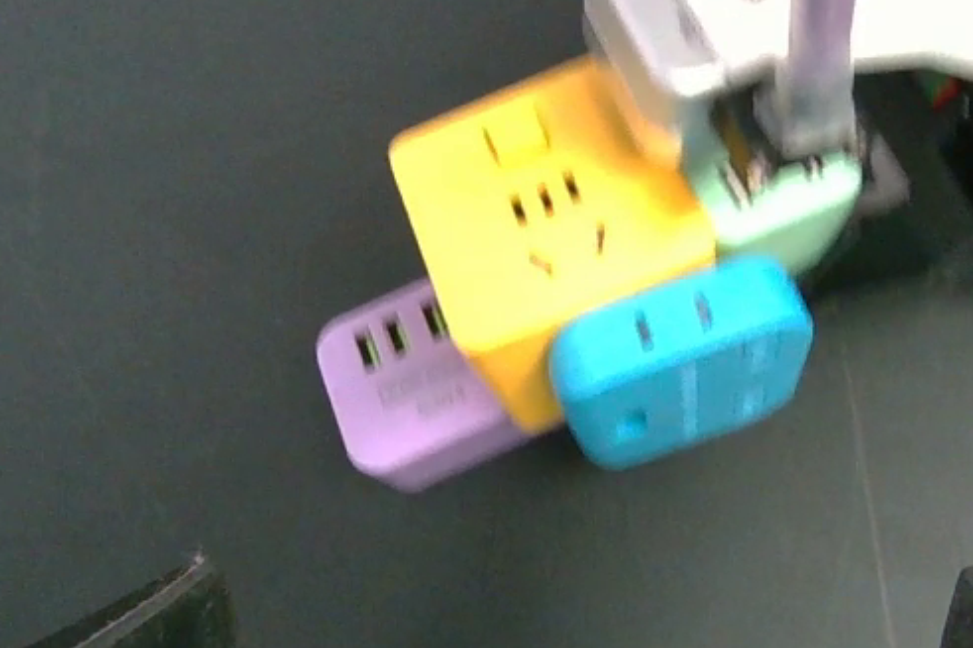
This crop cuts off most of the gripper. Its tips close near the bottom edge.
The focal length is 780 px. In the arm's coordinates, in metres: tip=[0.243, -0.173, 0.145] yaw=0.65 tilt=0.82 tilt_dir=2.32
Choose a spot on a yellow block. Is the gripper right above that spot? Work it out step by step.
Yellow block: at (547, 224)
Going straight down, the gripper lands at: (643, 634)
Error right in the picture ≈ -0.014 m
Error up in the picture ≈ 0.080 m
Picture right, in the arm's axes = (cos(yaw), sin(yaw)) = (cos(0.65), sin(0.65)) = (0.796, 0.605)
Picture up, in the arm's axes = (-sin(yaw), cos(yaw)) = (-0.605, 0.796)
Move = error right * picture right + error up * picture up = -0.014 * (0.796, 0.605) + 0.080 * (-0.605, 0.796) = (-0.060, 0.055) m
New position = tip + move = (0.243, -0.173) + (-0.060, 0.055) = (0.183, -0.118) m
Distance to move = sqrt((-0.060)^2 + 0.055^2) = 0.081 m
Lined up (within 0.02 m)? 0.081 >= 0.02, so no
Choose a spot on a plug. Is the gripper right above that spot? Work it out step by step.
Plug: at (783, 197)
Going straight down, the gripper lands at: (643, 634)
Error right in the picture ≈ 0.035 m
Error up in the picture ≈ 0.084 m
Picture right, in the arm's axes = (cos(yaw), sin(yaw)) = (cos(0.65), sin(0.65)) = (0.796, 0.605)
Picture up, in the arm's axes = (-sin(yaw), cos(yaw)) = (-0.605, 0.796)
Move = error right * picture right + error up * picture up = 0.035 * (0.796, 0.605) + 0.084 * (-0.605, 0.796) = (-0.023, 0.088) m
New position = tip + move = (0.243, -0.173) + (-0.023, 0.088) = (0.220, -0.085) m
Distance to move = sqrt((-0.023)^2 + 0.088^2) = 0.091 m
Lined up (within 0.02 m)? 0.091 >= 0.02, so no
